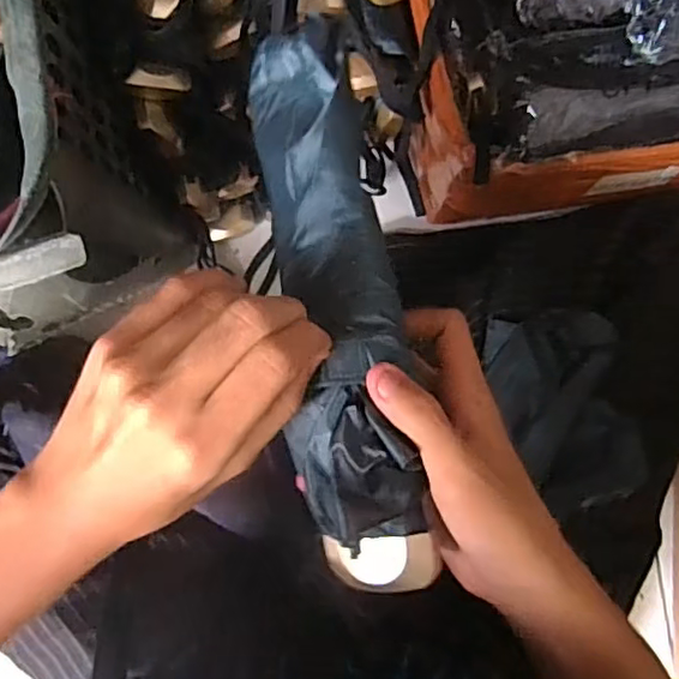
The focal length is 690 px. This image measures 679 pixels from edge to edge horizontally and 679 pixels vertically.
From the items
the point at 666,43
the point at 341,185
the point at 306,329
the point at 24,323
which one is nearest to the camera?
the point at 306,329

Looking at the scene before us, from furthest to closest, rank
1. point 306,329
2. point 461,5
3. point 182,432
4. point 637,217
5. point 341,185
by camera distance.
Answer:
1. point 637,217
2. point 461,5
3. point 341,185
4. point 306,329
5. point 182,432

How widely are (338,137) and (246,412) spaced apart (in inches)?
5.08

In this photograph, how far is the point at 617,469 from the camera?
463 mm

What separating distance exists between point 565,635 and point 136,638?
0.331 metres

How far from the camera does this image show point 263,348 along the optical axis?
9.50 inches

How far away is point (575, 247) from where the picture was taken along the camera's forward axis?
49.0cm

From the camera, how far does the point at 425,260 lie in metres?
0.595

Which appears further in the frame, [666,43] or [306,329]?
[666,43]

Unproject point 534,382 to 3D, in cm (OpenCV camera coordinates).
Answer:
(13.2, 2.9, 46.7)

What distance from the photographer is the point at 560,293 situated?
0.473 meters

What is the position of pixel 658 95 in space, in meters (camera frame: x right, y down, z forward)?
(0.190, -0.146, 0.412)

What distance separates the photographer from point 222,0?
16.73 inches

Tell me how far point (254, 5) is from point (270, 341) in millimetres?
271

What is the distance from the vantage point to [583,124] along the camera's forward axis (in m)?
0.417

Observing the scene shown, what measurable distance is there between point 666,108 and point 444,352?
0.759 feet

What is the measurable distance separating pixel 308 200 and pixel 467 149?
19.0 centimetres

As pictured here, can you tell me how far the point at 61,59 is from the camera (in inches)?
14.27

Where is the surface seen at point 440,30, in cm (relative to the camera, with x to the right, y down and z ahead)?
(6.5, -19.7, 44.1)

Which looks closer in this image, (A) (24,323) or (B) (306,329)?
(B) (306,329)

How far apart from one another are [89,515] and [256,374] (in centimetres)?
9.0

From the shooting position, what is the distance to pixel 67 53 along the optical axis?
373mm

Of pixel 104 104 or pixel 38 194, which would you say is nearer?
pixel 38 194
